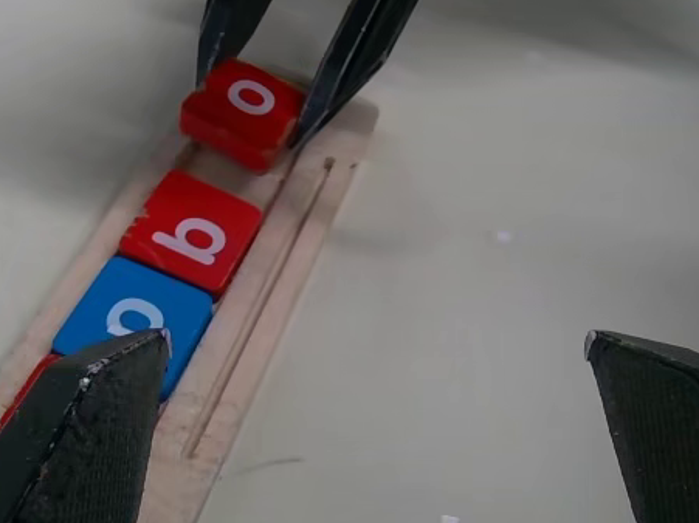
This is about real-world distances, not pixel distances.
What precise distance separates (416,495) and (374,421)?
0.070 feet

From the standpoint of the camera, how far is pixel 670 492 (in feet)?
0.259

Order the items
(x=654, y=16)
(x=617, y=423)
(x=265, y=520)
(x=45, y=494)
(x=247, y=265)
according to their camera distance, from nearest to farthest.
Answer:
(x=45, y=494)
(x=617, y=423)
(x=265, y=520)
(x=247, y=265)
(x=654, y=16)

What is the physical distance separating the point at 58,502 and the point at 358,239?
0.134 metres

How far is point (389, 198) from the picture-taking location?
0.645 feet

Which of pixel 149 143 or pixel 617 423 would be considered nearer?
pixel 617 423

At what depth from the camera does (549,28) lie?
260 millimetres

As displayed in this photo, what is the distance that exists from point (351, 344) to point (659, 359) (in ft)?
0.311

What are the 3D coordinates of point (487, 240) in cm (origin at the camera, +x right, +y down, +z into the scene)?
(4.3, -0.6, 19.6)

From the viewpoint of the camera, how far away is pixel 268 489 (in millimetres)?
143

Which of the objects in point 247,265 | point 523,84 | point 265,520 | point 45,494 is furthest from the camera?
point 523,84

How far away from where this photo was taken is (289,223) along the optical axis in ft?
0.600

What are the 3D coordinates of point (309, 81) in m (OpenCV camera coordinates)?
(-0.014, -0.062, 0.214)

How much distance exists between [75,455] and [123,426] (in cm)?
1.4

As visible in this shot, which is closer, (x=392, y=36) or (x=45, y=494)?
(x=45, y=494)

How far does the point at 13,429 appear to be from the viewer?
0.064 m

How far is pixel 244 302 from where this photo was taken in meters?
0.167

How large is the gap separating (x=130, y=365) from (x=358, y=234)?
4.41 inches

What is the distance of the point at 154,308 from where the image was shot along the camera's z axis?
0.157 metres

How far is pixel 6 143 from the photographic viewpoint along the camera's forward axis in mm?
175

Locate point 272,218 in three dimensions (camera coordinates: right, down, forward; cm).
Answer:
(-2.3, -1.2, 18.2)

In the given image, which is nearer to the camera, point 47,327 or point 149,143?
point 47,327

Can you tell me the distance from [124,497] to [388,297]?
0.109 meters
